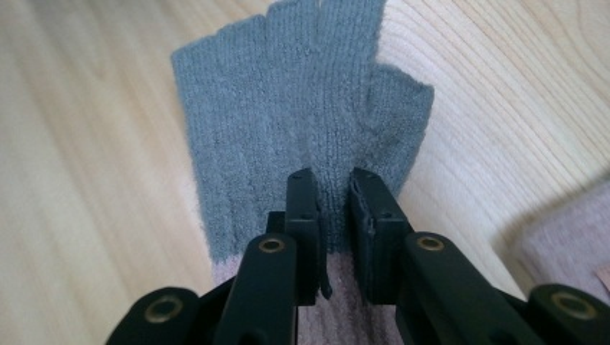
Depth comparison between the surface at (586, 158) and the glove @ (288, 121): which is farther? the surface at (586, 158)
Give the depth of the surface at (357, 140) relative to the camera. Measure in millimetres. ~93 millimetres
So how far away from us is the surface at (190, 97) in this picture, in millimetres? ~127 millimetres
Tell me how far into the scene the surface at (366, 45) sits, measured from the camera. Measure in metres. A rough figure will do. ~0.10 metres
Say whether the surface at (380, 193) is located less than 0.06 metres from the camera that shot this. no
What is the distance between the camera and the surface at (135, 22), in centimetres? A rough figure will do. ~18 centimetres
